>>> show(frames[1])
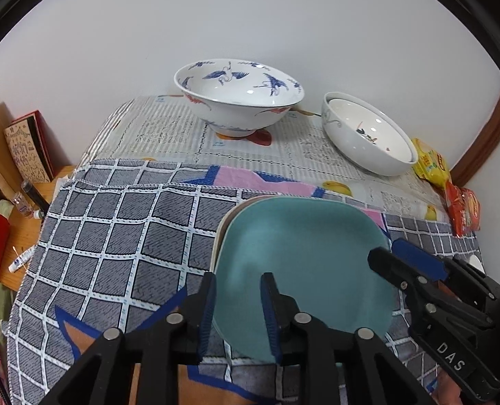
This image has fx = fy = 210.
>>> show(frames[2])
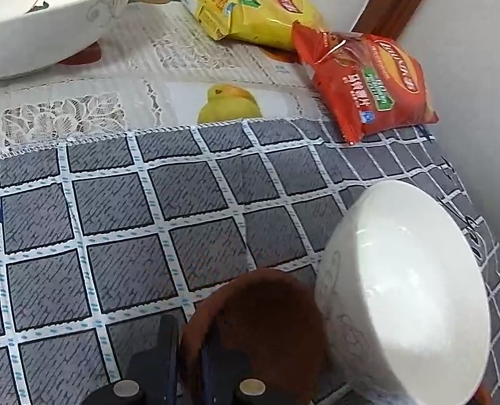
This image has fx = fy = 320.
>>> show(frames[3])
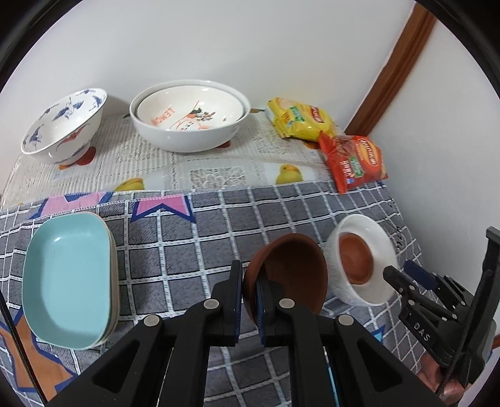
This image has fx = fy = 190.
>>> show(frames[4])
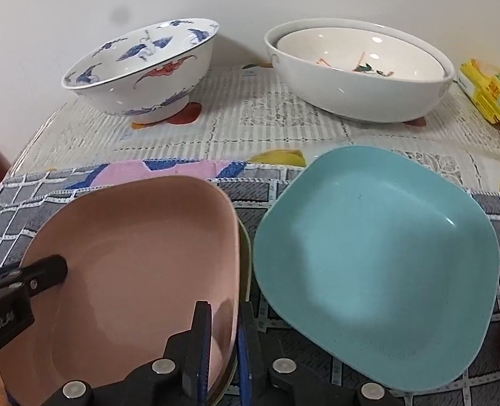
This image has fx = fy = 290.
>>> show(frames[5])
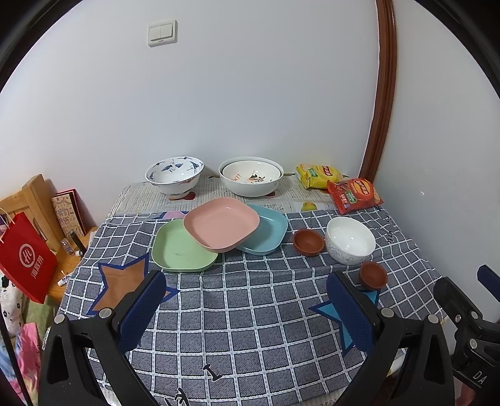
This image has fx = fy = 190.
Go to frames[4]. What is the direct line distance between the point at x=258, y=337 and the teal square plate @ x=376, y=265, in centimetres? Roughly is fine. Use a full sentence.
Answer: distance from the point at x=258, y=337 to the teal square plate @ x=376, y=265 is roughly 10 cm
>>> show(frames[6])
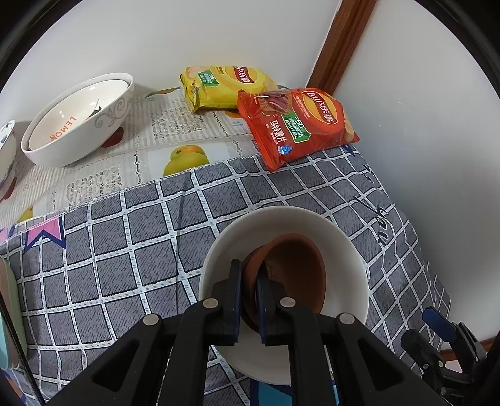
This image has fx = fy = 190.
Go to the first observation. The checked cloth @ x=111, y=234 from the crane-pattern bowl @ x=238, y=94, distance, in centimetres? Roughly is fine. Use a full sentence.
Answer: The estimated distance from the crane-pattern bowl @ x=238, y=94 to the checked cloth @ x=111, y=234 is 29 cm.
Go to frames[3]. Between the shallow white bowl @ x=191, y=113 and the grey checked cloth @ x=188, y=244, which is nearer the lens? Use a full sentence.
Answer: The grey checked cloth @ x=188, y=244 and the shallow white bowl @ x=191, y=113 differ in depth, and the closer of them is the grey checked cloth.
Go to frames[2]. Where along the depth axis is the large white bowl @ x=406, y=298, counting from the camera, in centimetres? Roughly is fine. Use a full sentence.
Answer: The camera sees the large white bowl @ x=406, y=298 at a depth of 18 cm.
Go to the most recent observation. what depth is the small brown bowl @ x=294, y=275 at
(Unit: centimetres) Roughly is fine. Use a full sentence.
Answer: The range from the camera to the small brown bowl @ x=294, y=275 is 13 cm.
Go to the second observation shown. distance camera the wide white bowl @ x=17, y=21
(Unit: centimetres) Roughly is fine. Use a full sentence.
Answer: The wide white bowl @ x=17, y=21 has a depth from the camera of 12 cm.
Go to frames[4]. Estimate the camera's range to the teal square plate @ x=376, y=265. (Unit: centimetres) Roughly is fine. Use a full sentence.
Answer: Seen from the camera, the teal square plate @ x=376, y=265 lies at a depth of 16 cm.
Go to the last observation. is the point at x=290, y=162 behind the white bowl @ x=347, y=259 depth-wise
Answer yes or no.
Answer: Yes.
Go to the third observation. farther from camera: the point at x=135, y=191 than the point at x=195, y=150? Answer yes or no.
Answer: No.
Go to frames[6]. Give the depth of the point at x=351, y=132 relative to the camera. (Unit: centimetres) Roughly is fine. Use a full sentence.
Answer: The image puts the point at x=351, y=132 at a depth of 26 cm.
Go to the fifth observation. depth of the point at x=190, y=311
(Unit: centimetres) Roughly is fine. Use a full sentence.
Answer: The distance between the lens and the point at x=190, y=311 is 29 cm.
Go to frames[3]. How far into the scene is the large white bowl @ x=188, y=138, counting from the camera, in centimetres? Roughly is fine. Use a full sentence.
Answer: The large white bowl @ x=188, y=138 sits 22 cm from the camera.
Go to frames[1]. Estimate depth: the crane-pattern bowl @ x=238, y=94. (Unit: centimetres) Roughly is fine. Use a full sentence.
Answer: The crane-pattern bowl @ x=238, y=94 sits 33 cm from the camera.
